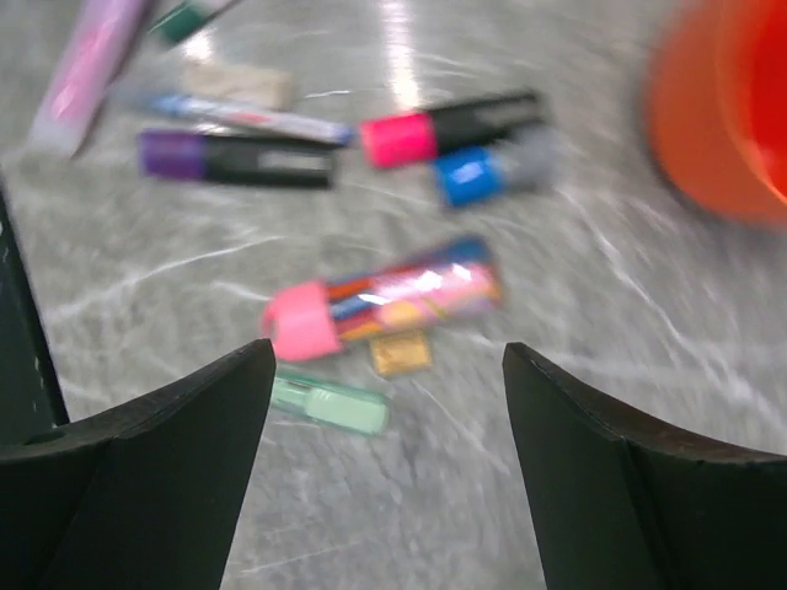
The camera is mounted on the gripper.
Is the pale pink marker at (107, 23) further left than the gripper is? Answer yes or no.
yes

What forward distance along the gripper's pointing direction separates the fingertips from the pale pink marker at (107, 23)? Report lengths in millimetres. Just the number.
185

